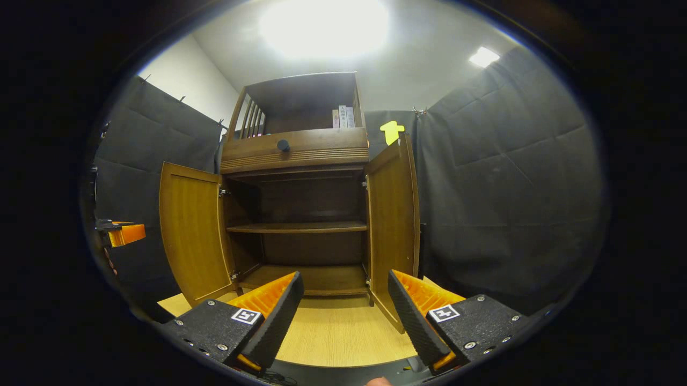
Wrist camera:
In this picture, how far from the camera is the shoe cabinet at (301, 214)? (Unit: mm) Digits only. 894
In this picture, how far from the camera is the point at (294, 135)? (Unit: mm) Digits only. 568
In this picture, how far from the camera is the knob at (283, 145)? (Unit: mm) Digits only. 523
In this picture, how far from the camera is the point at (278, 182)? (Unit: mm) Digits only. 887
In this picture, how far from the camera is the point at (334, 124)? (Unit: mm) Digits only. 842
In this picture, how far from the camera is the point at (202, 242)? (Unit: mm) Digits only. 407
